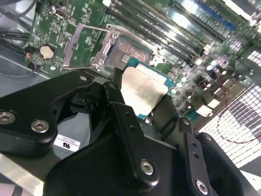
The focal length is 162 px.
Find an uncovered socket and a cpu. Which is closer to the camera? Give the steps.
Uncovered socket: at (131, 49), depth ≈ 24.0 cm
Cpu: at (143, 92), depth ≈ 14.4 cm
Comparison: 14.4 < 24.0
Answer: cpu
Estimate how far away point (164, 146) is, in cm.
8.9
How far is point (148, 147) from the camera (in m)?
0.071
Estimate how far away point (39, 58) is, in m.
0.255
